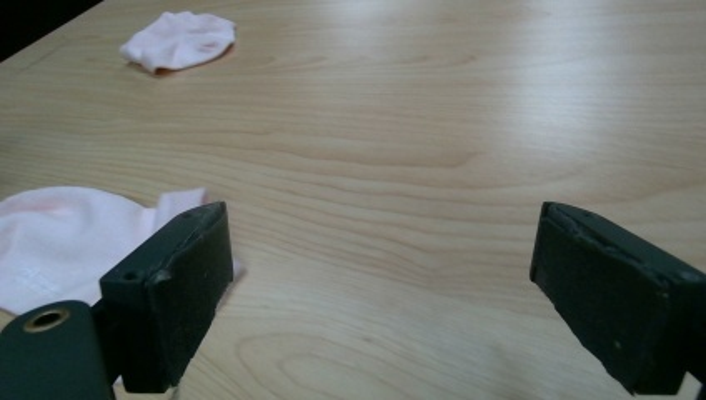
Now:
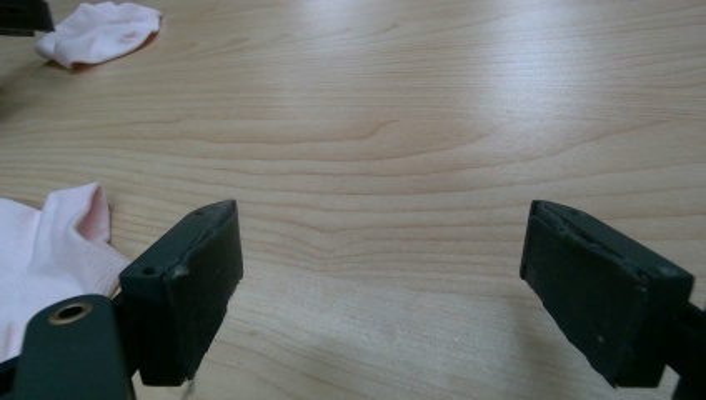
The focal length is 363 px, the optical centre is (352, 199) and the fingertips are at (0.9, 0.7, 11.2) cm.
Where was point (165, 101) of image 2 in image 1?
[252, 113]
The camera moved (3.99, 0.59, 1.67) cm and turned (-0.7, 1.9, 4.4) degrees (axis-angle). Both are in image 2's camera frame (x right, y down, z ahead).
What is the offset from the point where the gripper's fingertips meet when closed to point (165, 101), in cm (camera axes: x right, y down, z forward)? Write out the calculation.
Same point in image 1: (252, 113)
Lens distortion: small
Without the rotation = (252, 113) rotated by (0.7, -1.9, -4.4) degrees = (232, 116)
Parallax in x = 232 − 165 = 67 px
Pixels from centre = 232 − 352 = -120 px
Depth = (focal length × move right − pixels from centre × move ahead) / parallax = (363 × 3.99 − (-120) × 1.67) / 67 = (1448.37 − (-200.4)) / 67 = 1648.77 / 67 = 24.6 cm
Right of the camera = (x − centre x) × depth / focal length = (165 − 352) × 24.6 / 363 = -12.7 cm
Down from the camera = (y − centre y) × depth / focal length = (101 − 199) × 24.6 / 363 = -6.6 cm
From the fingertips = (right, down, depth) − fingertips = (-12.7, -6.6, 24.6) − (0.9, 0.7, 11.2) = (-13.6, -7.3, 13.4) cm
Would closing now pinch that exact spot? no
